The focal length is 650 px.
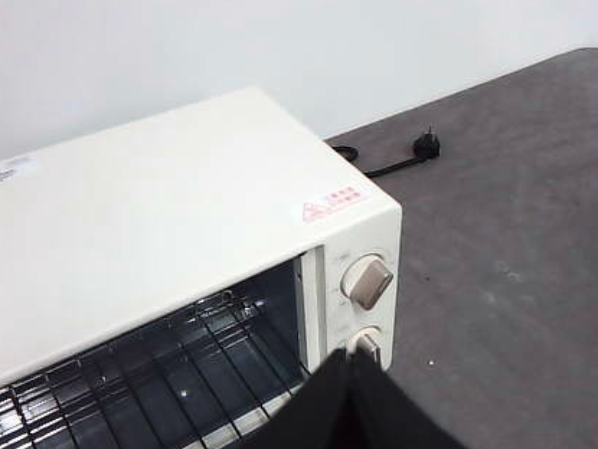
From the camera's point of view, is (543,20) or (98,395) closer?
(98,395)

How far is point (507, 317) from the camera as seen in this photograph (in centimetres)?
61.5

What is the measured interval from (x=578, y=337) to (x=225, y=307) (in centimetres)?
32.6

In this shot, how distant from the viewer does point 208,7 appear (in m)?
0.705

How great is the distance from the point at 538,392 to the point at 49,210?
0.412 metres

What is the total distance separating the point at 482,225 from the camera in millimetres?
726

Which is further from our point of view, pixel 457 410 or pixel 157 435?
pixel 457 410

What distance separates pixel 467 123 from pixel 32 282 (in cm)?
66.1

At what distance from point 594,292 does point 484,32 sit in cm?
45.7

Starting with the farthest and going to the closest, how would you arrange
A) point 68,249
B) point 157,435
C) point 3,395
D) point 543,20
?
1. point 543,20
2. point 3,395
3. point 157,435
4. point 68,249

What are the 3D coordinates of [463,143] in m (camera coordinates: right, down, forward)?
(0.218, -0.108, 0.858)

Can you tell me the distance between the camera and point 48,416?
0.502 m

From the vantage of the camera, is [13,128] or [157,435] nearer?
[157,435]

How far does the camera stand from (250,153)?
0.485m

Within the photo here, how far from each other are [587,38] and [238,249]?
2.929ft

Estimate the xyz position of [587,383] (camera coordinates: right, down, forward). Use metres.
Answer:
(0.250, 0.139, 0.551)

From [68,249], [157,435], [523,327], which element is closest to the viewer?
[68,249]

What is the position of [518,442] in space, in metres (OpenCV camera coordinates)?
(0.176, 0.176, 0.513)

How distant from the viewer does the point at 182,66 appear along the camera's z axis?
72.8 centimetres

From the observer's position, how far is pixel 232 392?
50.3cm

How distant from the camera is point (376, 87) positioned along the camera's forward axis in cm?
88.7

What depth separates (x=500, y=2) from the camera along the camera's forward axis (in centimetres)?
91.5

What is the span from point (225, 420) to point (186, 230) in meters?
0.154
